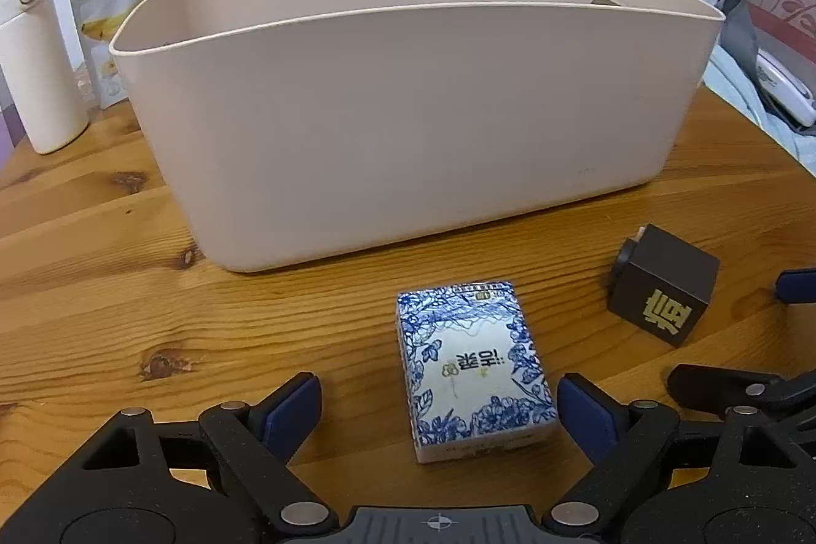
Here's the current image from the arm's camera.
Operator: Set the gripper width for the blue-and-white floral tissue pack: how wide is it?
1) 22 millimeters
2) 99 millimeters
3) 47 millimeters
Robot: 3
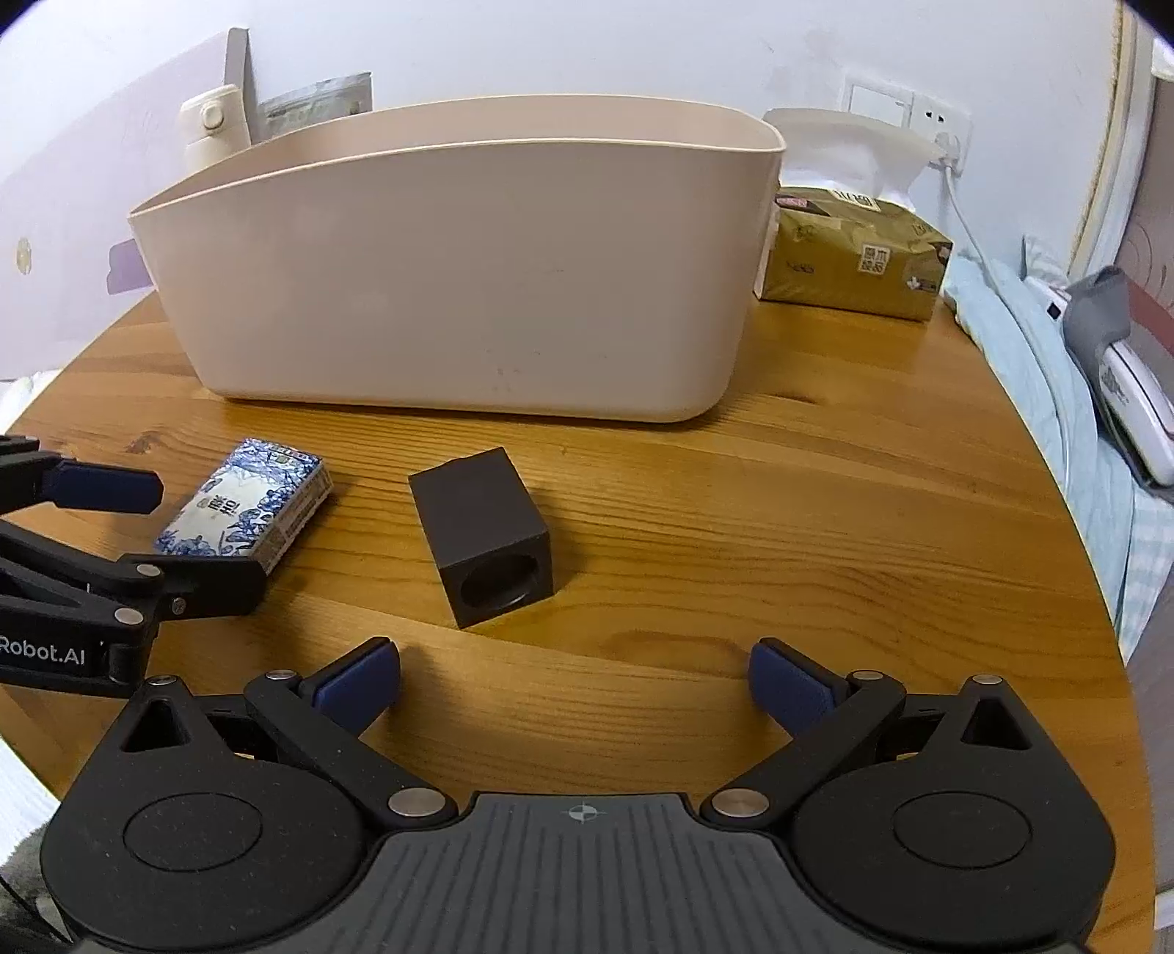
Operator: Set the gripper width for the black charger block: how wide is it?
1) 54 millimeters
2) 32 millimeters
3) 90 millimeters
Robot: 2
